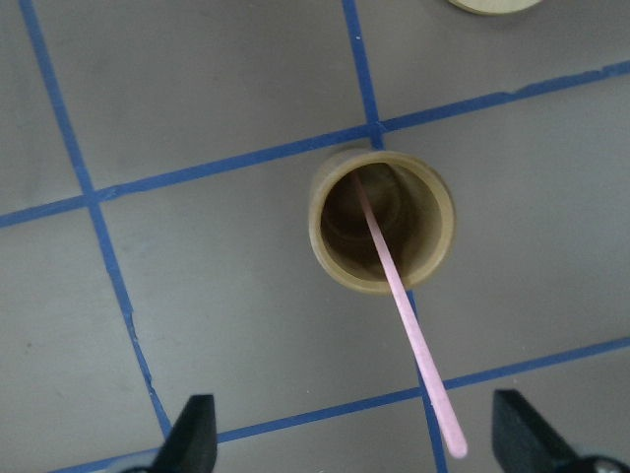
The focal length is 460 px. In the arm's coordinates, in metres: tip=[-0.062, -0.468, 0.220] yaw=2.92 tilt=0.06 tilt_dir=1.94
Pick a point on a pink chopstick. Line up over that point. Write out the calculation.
Pink chopstick: at (449, 426)
Spot straight below the gripper: (323, 262)
Gap right in the image ~ 0.044 m
Gap up in the image ~ -0.027 m
Image right, in the arm's axes = (cos(yaw), sin(yaw)) = (cos(2.92), sin(2.92)) = (-0.976, 0.220)
Image up, in the arm's axes = (-sin(yaw), cos(yaw)) = (-0.220, -0.976)
Move = gap right * image right + gap up * image up = 0.044 * (-0.976, 0.220) + (-0.027) * (-0.220, -0.976) = (-0.037, 0.036) m
New position = tip + move = (-0.062, -0.468) + (-0.037, 0.036) = (-0.099, -0.432) m
Distance to move = sqrt((-0.037)**2 + 0.036**2) = 0.052 m
Lined up already (within 0.02 m)? 0.052 >= 0.02, so no
